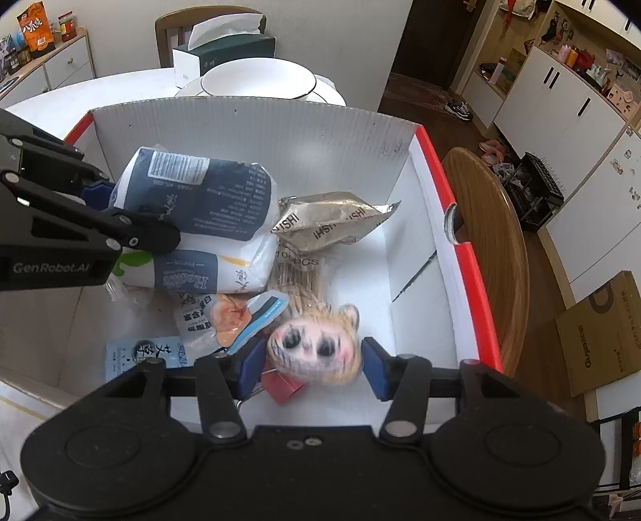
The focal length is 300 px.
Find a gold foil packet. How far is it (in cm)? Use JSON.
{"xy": [333, 222], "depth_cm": 19.7}
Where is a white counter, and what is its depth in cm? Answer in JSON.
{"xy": [121, 86], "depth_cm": 38.4}
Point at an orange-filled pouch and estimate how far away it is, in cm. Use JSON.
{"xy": [231, 320], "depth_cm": 18.1}
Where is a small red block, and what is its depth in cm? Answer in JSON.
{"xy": [282, 387], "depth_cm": 17.9}
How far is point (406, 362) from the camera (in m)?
0.096
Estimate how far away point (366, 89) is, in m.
1.076
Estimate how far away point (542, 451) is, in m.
0.040
